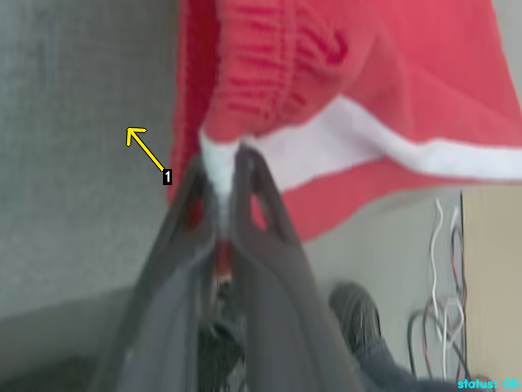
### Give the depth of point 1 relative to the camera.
14.2 cm

